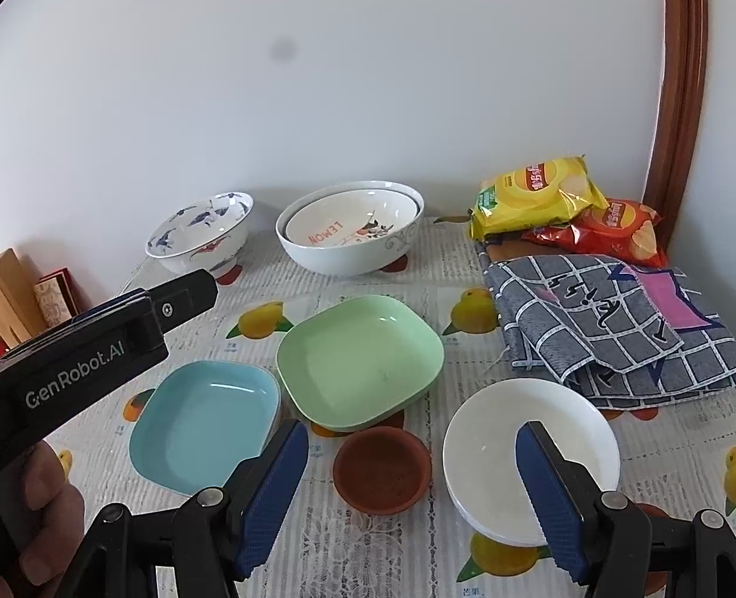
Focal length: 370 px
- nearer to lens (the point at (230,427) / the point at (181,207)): The point at (230,427).
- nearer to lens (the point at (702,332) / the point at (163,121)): The point at (702,332).
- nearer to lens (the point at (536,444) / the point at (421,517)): The point at (536,444).
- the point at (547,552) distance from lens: 0.192 meters.
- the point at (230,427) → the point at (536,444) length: 0.295 meters.
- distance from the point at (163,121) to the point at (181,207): 0.169 meters.
